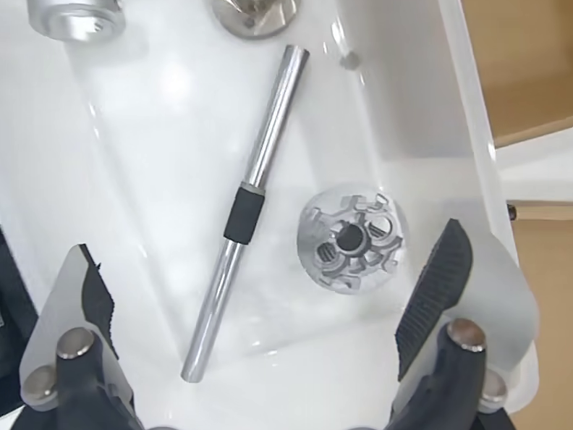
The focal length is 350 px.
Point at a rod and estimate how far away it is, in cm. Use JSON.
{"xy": [244, 211], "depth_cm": 21.4}
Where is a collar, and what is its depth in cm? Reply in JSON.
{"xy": [72, 9], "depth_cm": 17.0}
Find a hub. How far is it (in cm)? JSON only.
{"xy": [351, 242], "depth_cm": 16.6}
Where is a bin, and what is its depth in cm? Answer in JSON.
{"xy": [145, 131], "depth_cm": 22.0}
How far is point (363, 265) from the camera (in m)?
0.168
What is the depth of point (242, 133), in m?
0.222
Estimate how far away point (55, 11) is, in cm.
16.8
